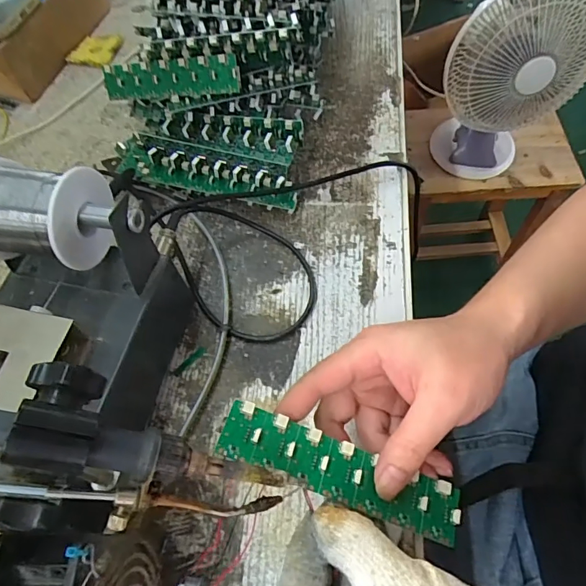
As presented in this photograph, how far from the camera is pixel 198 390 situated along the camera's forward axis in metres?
0.342

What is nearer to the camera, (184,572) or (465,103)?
(184,572)

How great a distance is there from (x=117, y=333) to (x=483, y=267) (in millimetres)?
1037

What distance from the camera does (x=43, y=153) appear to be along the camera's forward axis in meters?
0.483

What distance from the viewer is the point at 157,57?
15.70 inches

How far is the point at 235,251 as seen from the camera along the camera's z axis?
0.400 meters

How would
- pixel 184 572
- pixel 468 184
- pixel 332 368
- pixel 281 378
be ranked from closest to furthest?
1. pixel 332 368
2. pixel 184 572
3. pixel 281 378
4. pixel 468 184

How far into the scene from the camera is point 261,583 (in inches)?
10.92

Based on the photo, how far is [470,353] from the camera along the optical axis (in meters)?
0.248

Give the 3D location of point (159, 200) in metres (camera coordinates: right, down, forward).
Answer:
(-0.128, -0.089, 0.432)

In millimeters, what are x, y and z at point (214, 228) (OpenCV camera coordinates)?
(-73, -60, 416)

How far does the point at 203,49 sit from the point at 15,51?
0.803ft

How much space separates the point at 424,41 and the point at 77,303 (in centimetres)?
118.3

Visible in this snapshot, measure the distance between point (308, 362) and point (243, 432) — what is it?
11.2 centimetres

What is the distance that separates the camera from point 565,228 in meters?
0.333

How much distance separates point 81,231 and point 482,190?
714 mm

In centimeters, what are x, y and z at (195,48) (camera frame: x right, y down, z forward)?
(-8.4, -21.0, 38.6)

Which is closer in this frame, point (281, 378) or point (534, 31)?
point (281, 378)

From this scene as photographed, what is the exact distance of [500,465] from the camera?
0.376 metres

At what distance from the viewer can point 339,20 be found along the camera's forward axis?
53.9 centimetres

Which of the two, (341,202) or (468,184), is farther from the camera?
(468,184)

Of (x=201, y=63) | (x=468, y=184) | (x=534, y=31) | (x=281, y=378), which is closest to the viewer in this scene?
(x=281, y=378)

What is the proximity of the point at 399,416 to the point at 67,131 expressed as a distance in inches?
18.12
